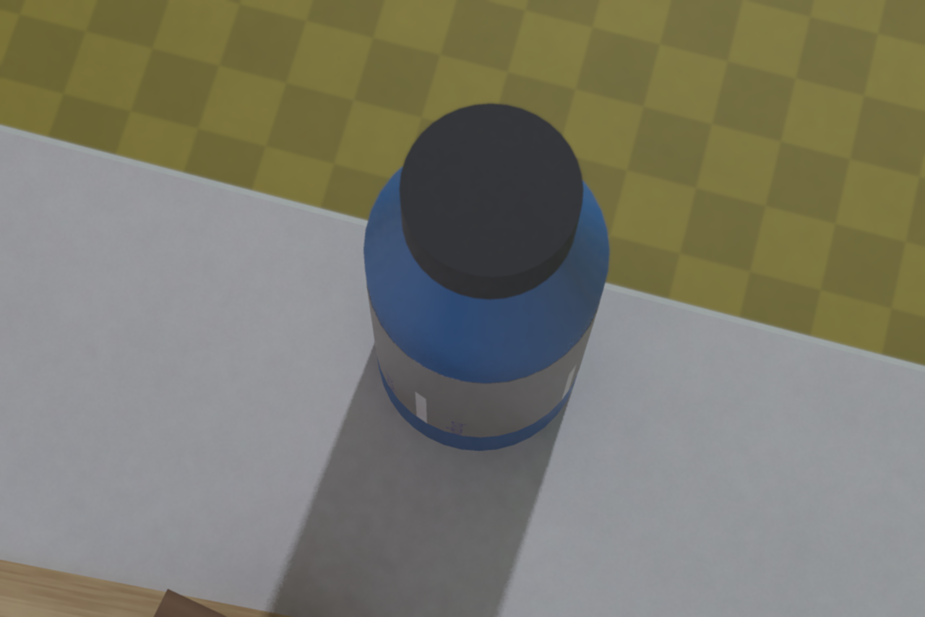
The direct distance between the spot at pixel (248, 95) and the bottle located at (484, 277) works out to 91.7 centimeters.
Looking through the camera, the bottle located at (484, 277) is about 28.3 centimeters away.
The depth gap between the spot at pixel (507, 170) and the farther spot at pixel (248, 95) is 89.0 centimeters.
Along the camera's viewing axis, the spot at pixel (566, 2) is 120.0 centimeters out.
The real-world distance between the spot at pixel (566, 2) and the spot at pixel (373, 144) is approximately 16.6 centimeters.
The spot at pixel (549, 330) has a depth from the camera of 30.9 centimeters.
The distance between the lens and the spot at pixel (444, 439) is 37.8 centimeters.
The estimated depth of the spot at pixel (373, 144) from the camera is 117.0 centimeters.
